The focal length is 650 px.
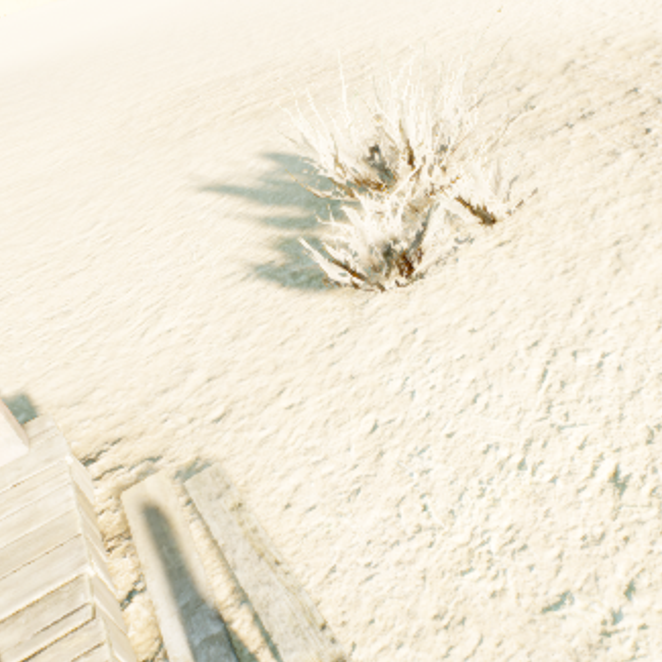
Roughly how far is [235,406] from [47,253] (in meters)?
4.05

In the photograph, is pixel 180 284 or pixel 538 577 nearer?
pixel 538 577

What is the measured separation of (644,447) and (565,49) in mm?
6895

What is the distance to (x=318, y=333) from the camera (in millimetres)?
4156

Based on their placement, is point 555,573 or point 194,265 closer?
point 555,573

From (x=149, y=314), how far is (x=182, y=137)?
17.1 ft

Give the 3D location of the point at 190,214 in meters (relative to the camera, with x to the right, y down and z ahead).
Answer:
(-1.36, -1.15, 6.69)

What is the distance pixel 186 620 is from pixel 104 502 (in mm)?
1029

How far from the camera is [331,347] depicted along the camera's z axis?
3.98 metres

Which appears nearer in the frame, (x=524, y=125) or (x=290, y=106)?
(x=524, y=125)

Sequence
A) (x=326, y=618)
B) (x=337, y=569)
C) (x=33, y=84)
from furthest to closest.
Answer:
(x=33, y=84) > (x=337, y=569) > (x=326, y=618)

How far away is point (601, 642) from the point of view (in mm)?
2046

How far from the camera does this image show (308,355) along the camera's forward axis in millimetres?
3978

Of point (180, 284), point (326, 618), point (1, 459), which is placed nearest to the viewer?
point (326, 618)

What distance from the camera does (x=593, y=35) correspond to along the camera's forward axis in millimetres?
8208

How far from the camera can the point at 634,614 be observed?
82.1 inches

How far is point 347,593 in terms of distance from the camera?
2511 millimetres

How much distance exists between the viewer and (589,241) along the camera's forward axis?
4.12 m

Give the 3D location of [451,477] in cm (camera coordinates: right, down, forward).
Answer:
(54, 65, 283)

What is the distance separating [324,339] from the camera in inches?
160

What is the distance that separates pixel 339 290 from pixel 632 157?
2586 millimetres

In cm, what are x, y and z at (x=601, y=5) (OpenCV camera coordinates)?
(406, -484, 948)

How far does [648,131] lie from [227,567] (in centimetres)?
480
